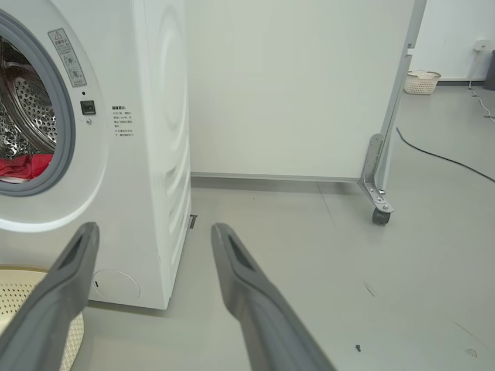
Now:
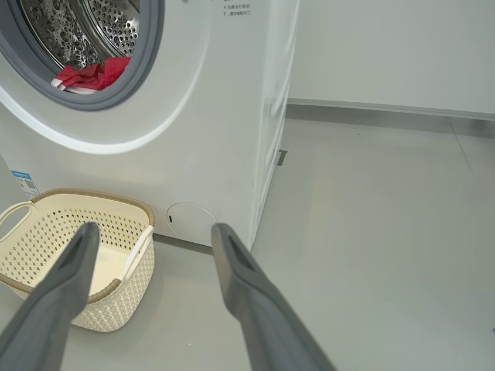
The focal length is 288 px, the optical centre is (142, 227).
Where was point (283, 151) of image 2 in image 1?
[193, 216]
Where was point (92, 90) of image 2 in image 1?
[21, 180]
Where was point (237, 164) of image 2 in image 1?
[145, 236]
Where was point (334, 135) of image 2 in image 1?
[233, 200]
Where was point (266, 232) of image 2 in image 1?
[183, 288]
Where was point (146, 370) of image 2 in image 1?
out of view
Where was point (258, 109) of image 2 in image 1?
[152, 196]
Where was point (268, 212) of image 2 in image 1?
[184, 270]
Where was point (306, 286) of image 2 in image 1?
[216, 332]
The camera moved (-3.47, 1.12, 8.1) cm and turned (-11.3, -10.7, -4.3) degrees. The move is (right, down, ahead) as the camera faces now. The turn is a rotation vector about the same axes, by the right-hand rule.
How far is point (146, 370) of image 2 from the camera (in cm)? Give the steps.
Same point in image 1: out of view, so can't triangulate
Depth: about 41.6 cm
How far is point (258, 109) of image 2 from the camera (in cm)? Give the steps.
Same point in image 1: (152, 196)
Lens distortion: small
With the camera's turn undone = (152, 196) rotated by (11.3, 10.7, 4.3) degrees = (213, 138)
Parallax in x = 213 - 258 = -45 px
Pixels from centre = 213 - 142 = 71 px
Depth = (focal length * move right - pixels from centre * move ahead) / parallax = (288 * (-3.47) - 71 * 8.1) / (-45) = (-999.36 - 575.1) / (-45) = -1574.46 / (-45) = 35.0 cm
